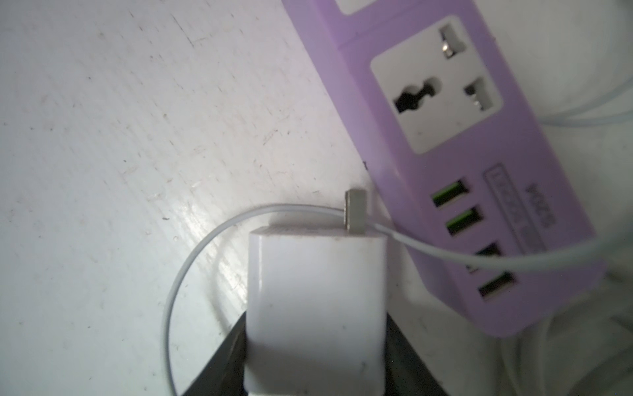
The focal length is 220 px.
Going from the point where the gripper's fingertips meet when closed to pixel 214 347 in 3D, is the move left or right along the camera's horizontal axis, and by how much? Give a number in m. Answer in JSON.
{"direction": "left", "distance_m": 0.045}

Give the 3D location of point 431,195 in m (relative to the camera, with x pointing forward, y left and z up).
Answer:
(0.072, -0.037, 0.000)

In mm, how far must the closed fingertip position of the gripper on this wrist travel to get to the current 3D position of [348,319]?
27

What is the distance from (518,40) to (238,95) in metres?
0.13

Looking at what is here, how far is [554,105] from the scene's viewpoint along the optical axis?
0.10 m

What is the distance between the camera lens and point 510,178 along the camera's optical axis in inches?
2.79

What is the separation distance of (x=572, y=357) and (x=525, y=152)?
98mm

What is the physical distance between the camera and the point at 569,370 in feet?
0.32

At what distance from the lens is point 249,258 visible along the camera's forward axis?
78 mm

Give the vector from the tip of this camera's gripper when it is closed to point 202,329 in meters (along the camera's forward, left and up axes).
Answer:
(0.007, 0.050, -0.007)

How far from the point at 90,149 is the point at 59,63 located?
0.132 ft

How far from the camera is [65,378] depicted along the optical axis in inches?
3.98

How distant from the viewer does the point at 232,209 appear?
101mm

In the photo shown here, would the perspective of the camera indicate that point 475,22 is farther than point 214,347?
No

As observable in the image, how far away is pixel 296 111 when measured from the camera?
0.332 feet

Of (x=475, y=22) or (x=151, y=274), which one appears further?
(x=151, y=274)

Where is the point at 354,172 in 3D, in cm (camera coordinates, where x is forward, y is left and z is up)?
(10.1, -1.8, 1.0)

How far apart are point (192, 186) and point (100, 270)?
2.19 inches

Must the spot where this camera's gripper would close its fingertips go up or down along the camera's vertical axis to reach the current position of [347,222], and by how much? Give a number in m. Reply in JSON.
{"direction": "up", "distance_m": 0.040}

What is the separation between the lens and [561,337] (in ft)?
0.33

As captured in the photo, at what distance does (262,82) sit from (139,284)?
0.339ft

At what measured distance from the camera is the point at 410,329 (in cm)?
10.0

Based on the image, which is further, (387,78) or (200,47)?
(200,47)

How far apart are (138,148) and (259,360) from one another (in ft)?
0.33

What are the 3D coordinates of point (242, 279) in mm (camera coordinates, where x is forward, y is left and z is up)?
(101, 33, -36)
